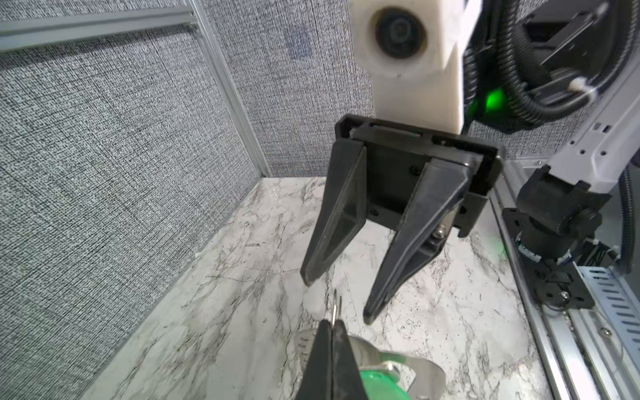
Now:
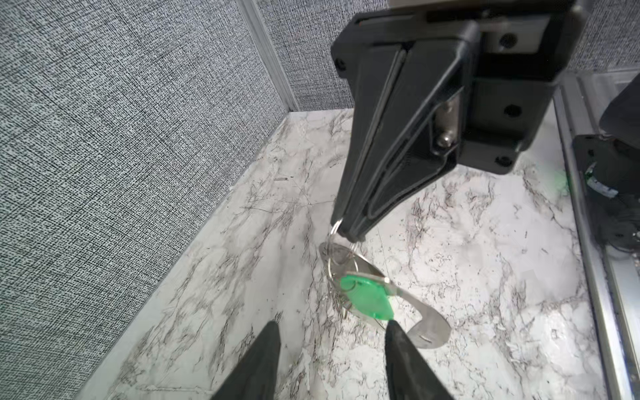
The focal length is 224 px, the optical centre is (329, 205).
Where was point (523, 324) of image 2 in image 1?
[491, 389]
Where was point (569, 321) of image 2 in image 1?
[527, 382]
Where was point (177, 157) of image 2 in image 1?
[141, 224]
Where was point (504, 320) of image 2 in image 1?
[475, 387]
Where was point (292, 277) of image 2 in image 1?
[264, 356]
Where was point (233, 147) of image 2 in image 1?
[203, 212]
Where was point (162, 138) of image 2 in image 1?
[127, 206]
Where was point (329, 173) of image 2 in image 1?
[301, 239]
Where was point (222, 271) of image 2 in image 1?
[180, 355]
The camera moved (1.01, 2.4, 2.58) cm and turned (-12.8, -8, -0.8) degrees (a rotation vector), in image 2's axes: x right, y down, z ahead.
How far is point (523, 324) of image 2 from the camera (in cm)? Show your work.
In image 1: (491, 389)
Lens distortion: small, but non-square pixels can throw off triangulation
Depth by eye ≈ 27.0 cm
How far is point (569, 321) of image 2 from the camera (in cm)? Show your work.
In image 1: (527, 382)
Lens distortion: small, but non-square pixels can throw off triangulation
Depth by eye ≈ 25.9 cm
